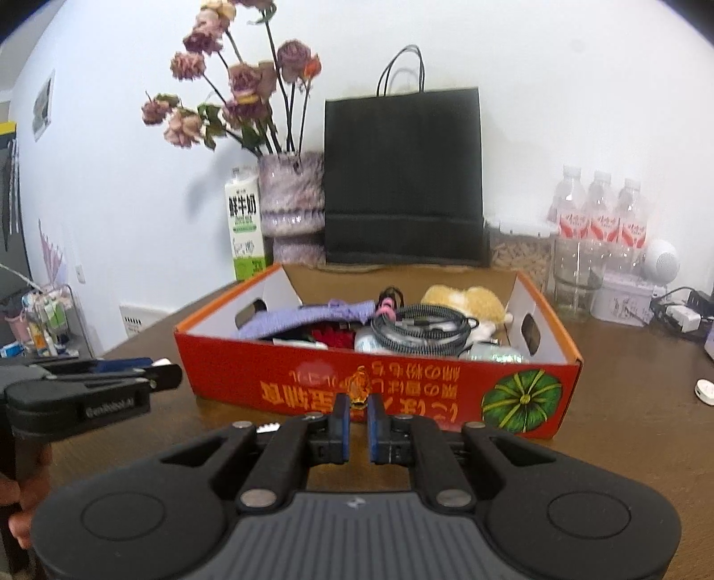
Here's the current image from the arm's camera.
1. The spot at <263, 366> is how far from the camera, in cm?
24.8 centimeters.
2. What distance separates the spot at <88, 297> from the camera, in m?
1.208 meters.
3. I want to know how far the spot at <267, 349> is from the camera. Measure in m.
0.238 meters.
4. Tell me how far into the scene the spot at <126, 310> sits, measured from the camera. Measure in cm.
108.1 centimeters.
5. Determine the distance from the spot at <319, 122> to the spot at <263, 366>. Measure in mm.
546 millimeters.
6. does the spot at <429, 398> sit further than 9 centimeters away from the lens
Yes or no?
Yes.
